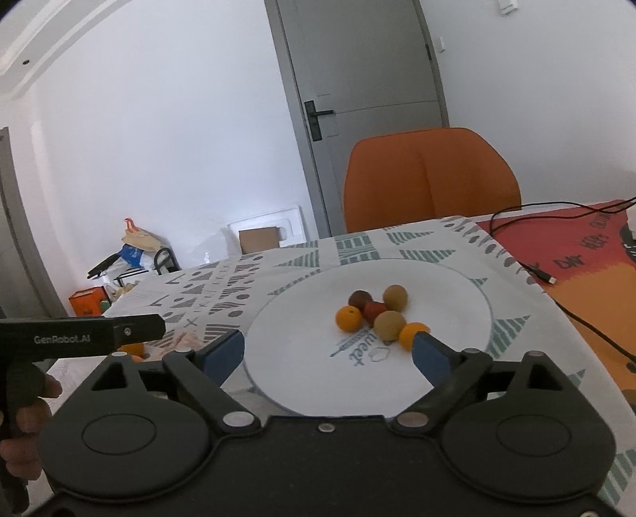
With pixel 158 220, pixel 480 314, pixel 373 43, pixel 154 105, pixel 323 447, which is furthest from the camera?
pixel 158 220

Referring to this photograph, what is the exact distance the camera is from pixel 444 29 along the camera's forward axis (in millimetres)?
1072

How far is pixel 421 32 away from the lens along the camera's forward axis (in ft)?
4.130

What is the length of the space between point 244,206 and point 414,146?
121.2 cm

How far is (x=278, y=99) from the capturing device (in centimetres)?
145.2

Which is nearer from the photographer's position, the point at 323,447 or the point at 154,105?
the point at 323,447

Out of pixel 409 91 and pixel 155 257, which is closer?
pixel 409 91

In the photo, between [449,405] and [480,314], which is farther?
[480,314]

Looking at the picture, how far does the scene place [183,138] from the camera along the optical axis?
1.526 metres

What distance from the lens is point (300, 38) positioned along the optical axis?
4.258ft

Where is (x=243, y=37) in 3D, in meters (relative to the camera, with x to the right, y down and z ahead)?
(-0.479, -1.291, 1.284)

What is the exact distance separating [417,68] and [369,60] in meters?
0.279

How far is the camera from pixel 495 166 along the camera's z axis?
649 mm

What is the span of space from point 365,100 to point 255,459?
1697mm

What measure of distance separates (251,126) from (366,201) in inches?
45.52

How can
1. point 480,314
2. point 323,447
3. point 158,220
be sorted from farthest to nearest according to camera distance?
point 158,220
point 480,314
point 323,447

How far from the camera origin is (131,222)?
1.709m

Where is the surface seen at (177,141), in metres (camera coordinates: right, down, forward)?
(-0.909, -0.737, 1.530)

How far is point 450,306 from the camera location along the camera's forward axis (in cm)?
24.4

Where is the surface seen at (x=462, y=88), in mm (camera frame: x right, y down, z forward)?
(669, -863, 1175)

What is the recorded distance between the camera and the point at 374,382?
210mm

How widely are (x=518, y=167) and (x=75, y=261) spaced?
9.992 feet

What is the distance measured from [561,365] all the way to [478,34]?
1.297m
